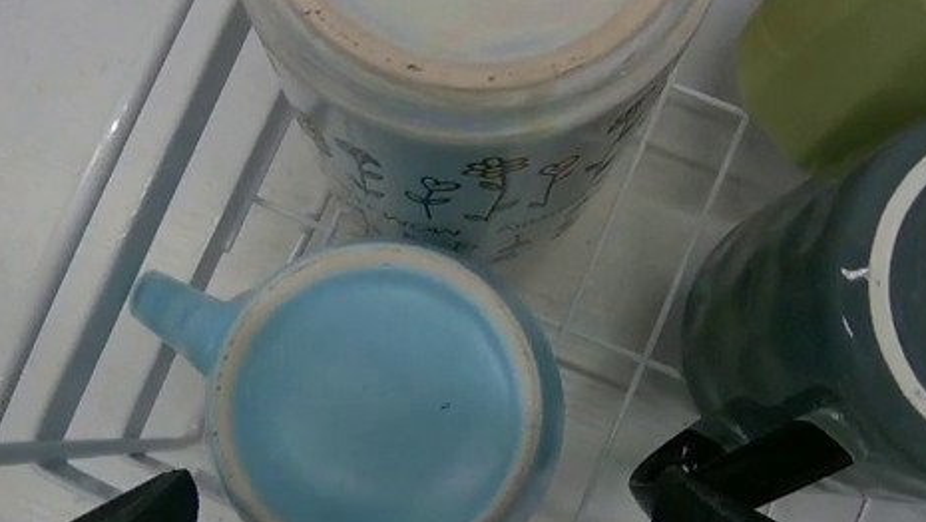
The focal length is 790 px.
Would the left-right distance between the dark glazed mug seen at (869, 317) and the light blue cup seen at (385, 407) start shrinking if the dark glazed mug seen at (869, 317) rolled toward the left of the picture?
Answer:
yes
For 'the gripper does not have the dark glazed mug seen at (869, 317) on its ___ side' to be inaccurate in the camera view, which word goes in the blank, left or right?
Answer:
right
